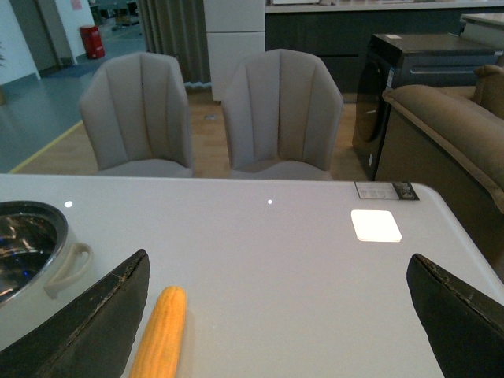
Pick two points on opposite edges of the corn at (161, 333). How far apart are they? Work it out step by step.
Physical span ≈ 4.9 cm
Endpoints: (145, 329), (182, 340)
Span in pixels = sqrt((182 - 145)^2 + (340 - 329)^2) = 39 px
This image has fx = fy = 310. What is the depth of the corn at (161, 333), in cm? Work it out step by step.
Distance from the camera = focal length * physical span / span in pixels = 310 * 4.9 / 39 = 38.9 cm
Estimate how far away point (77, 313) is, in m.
0.07
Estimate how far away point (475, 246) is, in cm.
60.1
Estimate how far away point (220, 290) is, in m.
0.51
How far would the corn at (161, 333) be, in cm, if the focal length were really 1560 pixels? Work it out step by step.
Distance from the camera = focal length * physical span / span in pixels = 1560 * 4.9 / 39 = 196.0 cm
